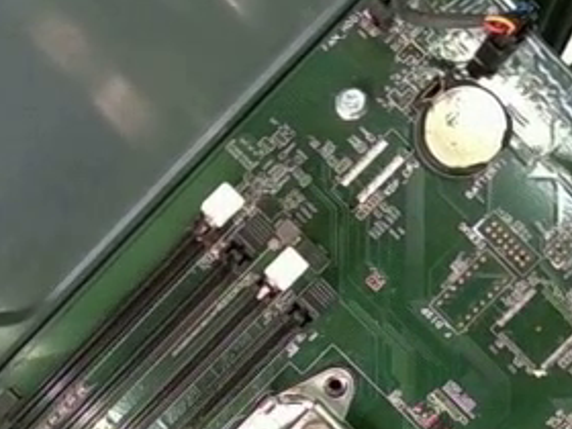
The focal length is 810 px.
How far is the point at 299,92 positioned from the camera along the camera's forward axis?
205 mm

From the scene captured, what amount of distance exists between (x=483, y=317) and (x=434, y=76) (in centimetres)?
6.1

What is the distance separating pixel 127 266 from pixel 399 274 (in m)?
0.068

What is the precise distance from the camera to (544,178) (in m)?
0.202

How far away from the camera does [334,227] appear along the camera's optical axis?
20.3 cm

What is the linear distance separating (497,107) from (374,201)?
36 mm

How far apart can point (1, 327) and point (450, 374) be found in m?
0.108

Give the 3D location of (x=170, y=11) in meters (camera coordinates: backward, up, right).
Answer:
(-0.122, 0.029, -0.017)

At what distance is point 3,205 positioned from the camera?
127 mm

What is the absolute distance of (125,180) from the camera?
0.578 feet

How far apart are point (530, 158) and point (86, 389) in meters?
0.124

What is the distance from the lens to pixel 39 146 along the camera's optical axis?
0.398 ft

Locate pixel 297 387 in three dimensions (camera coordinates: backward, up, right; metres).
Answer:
(-0.198, -0.043, 0.003)

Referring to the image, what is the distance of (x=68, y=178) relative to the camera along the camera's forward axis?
0.471 ft

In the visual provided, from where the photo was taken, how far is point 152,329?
199mm

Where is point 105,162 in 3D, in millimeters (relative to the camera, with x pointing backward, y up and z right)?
(-154, 9, -34)

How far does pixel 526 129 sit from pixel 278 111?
2.40 inches

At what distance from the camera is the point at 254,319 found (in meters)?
0.198
